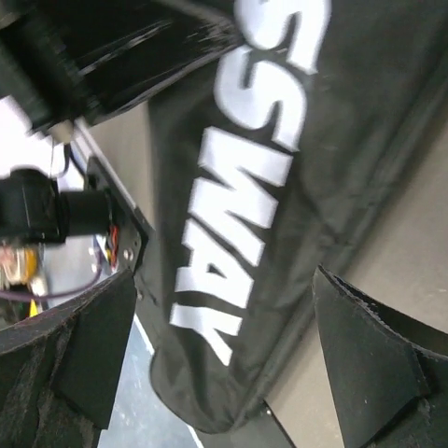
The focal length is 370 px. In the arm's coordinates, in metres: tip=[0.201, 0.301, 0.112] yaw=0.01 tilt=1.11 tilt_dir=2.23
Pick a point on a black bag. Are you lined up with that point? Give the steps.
Black bag: pixel (285, 142)
Going straight down, the gripper lands at: (360, 254)
Error right in the picture: about -0.022 m
Error up in the picture: about 0.062 m
Picture right, in the arm's axes = (cos(yaw), sin(yaw)) = (cos(0.01), sin(0.01)) = (1.000, 0.010)
Picture up, in the arm's axes = (-sin(yaw), cos(yaw)) = (-0.010, 1.000)
Move = error right * picture right + error up * picture up = -0.022 * (1.000, 0.010) + 0.062 * (-0.010, 1.000) = (-0.023, 0.062) m
New position = tip + move = (0.201, 0.301) + (-0.023, 0.062) = (0.178, 0.363) m
Length of the move = sqrt((-0.023)^2 + 0.062^2) = 0.066 m
Lined up (within 0.02 m)? 0.066 >= 0.02, so no
